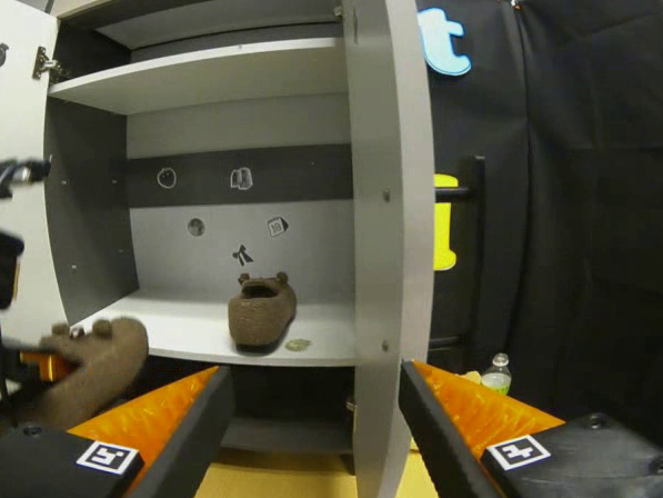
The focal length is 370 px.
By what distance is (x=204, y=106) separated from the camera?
0.658 m

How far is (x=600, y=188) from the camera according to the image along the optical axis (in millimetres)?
773

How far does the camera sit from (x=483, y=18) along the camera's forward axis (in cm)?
92.8

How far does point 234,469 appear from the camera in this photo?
1.736 feet

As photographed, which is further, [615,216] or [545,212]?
[545,212]

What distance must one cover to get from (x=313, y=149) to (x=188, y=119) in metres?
0.283

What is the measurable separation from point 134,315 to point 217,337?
200mm

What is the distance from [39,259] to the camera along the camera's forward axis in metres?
0.400

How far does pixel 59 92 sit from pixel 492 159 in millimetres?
1167

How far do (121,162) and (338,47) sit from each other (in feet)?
1.807

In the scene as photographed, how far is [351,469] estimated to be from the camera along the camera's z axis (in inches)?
21.34

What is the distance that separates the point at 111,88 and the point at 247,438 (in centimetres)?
67.6

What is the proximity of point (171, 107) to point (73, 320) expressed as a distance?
52.1cm

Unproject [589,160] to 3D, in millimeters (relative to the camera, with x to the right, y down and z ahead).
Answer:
(752, -260, 799)

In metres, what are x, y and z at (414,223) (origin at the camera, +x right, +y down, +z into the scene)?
(0.038, -0.012, 0.157)

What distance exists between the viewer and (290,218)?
2.319ft

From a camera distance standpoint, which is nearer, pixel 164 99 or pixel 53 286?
pixel 53 286

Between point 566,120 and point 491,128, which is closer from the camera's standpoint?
point 566,120

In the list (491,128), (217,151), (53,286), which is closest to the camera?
(53,286)

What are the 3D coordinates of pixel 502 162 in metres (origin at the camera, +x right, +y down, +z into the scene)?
(0.573, -0.307, 1.051)

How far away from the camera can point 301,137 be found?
2.201 ft

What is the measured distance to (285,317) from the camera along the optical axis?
52.5cm

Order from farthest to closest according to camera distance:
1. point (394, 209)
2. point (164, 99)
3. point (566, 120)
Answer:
point (566, 120) > point (164, 99) > point (394, 209)
